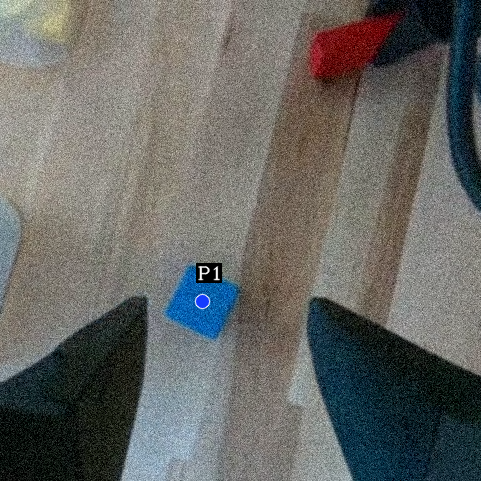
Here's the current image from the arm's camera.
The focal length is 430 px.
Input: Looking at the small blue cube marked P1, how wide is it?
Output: 0.030 meters.
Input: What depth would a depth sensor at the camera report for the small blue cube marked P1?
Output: 0.227 meters.
